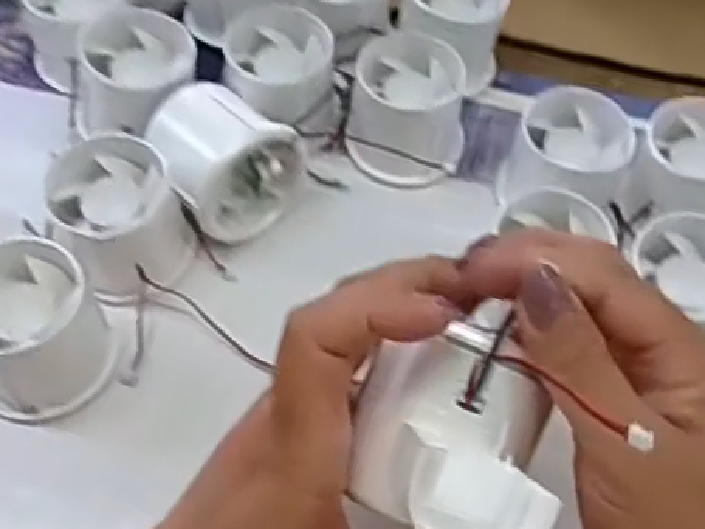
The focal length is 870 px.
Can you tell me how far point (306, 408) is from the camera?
0.780ft

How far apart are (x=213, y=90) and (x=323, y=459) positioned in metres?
0.206

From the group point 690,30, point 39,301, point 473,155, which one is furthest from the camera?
point 690,30

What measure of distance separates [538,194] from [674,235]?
60mm

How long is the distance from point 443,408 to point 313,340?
0.154ft

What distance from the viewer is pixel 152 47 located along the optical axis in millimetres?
415

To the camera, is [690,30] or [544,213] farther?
[690,30]

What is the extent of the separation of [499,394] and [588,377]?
2.8cm

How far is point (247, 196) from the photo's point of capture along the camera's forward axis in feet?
1.305

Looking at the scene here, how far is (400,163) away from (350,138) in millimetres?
29

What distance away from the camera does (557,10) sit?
49.4cm

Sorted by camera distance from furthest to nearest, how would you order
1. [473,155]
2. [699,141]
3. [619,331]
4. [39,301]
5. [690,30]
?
[690,30] → [473,155] → [699,141] → [39,301] → [619,331]

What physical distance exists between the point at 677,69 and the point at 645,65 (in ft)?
0.057

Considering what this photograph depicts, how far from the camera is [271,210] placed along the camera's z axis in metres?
0.405

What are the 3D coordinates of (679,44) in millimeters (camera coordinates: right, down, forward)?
(183, -123, 474)

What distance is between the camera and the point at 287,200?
409 millimetres

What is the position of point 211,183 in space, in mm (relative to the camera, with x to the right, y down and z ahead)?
(-58, -34, 368)

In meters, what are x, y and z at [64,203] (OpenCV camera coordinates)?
(-0.118, -0.025, 0.367)

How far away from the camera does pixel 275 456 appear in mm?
241

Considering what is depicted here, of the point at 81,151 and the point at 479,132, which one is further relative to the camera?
the point at 479,132

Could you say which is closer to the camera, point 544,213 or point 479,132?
point 544,213

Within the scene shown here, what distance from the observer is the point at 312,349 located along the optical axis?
23.5cm

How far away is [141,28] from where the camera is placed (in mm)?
418
